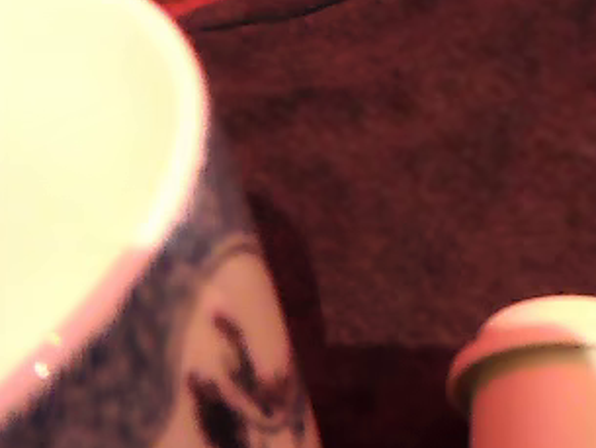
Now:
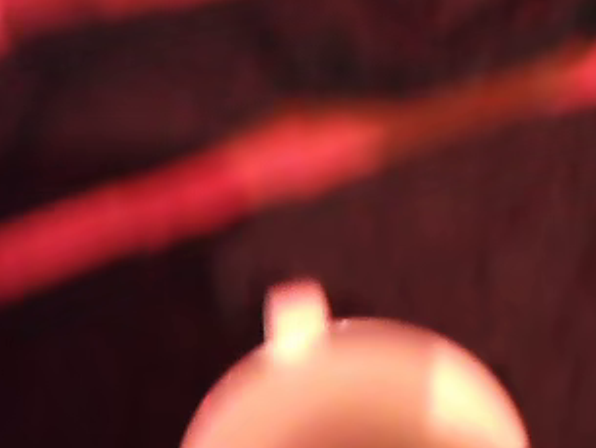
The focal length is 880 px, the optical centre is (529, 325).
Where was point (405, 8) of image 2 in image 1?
out of view
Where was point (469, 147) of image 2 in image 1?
out of view
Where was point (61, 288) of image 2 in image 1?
out of view
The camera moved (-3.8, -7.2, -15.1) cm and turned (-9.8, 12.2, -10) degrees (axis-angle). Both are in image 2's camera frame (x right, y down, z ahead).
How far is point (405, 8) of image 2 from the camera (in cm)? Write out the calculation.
Same point in image 1: out of view, so can't triangulate
Depth by eye ≈ 36.2 cm
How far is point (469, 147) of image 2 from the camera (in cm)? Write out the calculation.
Same point in image 1: out of view, so can't triangulate
Depth by eye ≈ 35.3 cm
